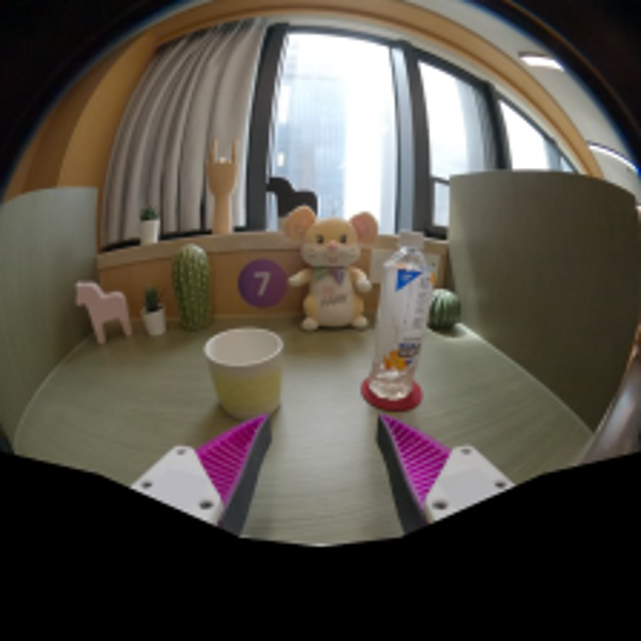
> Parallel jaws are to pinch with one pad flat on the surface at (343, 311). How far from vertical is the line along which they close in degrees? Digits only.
83
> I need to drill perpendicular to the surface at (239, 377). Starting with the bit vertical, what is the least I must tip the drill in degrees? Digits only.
86
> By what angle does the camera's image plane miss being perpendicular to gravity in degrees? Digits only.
68
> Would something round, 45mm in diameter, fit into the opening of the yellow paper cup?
Yes
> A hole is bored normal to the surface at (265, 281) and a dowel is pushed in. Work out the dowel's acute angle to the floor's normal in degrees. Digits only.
89
